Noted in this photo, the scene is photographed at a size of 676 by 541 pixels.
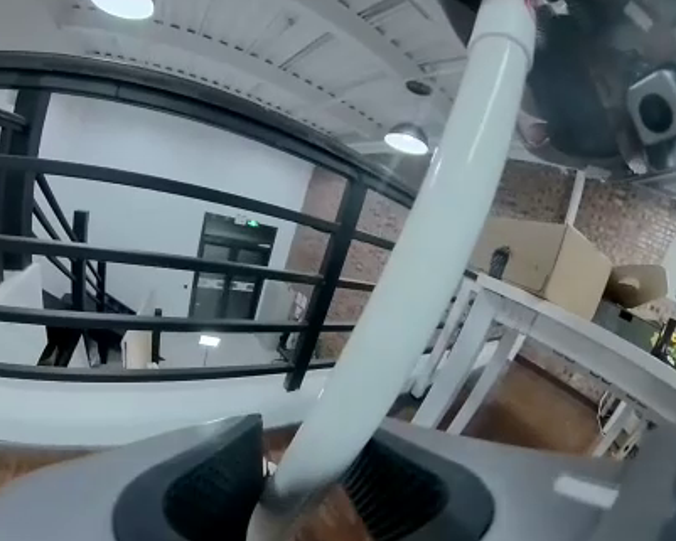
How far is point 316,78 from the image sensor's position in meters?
3.775

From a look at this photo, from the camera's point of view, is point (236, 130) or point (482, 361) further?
point (482, 361)

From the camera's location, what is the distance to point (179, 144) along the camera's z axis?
4431mm

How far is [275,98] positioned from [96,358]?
6140 millimetres

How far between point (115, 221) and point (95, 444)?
5368 mm

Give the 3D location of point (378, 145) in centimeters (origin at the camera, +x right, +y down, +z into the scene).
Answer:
(86.1, -253.3, 500.2)

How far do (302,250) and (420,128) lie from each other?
448.5cm

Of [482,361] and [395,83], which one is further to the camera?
[395,83]

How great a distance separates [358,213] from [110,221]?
556.6 cm

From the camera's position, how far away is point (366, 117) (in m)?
4.881

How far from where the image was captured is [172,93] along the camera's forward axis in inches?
16.35

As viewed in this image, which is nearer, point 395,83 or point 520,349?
point 520,349

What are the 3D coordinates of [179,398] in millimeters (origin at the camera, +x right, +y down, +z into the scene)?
(-518, 425, 677)

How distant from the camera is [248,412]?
78.4 centimetres

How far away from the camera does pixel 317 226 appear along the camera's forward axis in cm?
76.8

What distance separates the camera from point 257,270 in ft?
2.301

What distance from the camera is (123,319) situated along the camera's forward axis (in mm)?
503
